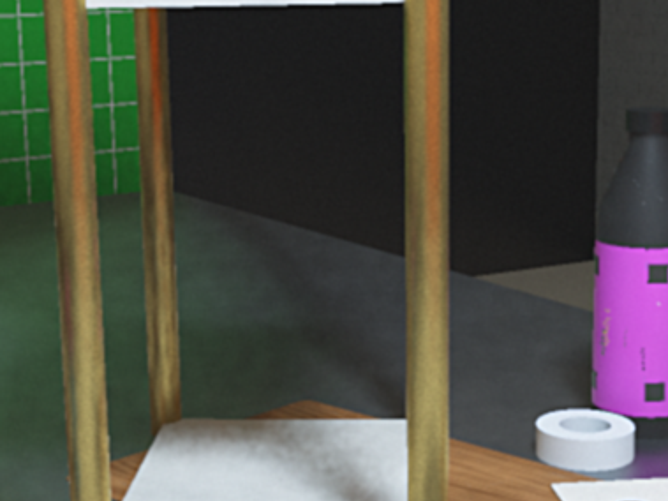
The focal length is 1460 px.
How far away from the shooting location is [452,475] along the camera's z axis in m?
0.87

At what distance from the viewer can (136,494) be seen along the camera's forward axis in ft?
2.68

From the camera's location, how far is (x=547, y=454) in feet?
2.91

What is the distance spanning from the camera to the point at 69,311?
69.8cm

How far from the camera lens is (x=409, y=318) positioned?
2.278 ft

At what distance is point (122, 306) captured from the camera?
4.280 feet

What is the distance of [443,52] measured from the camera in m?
0.67

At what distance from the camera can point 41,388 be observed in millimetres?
1056

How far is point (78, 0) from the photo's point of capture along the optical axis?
2.205 feet
